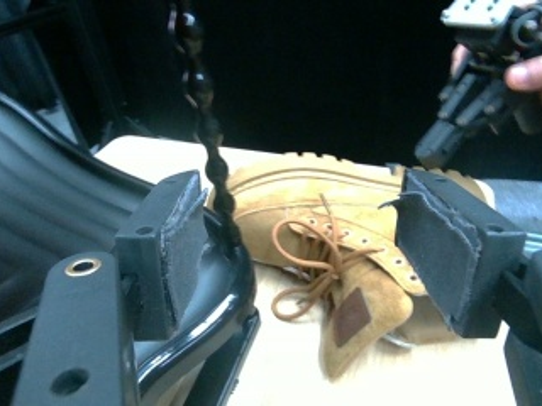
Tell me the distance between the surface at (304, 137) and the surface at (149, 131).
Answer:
65.0 centimeters
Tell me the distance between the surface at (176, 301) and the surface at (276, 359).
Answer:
26.4 centimeters
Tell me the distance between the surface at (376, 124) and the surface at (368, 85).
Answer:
13.8 centimeters
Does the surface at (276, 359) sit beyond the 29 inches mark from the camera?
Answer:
no
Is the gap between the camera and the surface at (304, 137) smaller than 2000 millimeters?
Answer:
yes
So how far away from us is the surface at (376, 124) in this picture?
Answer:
120.8 centimeters
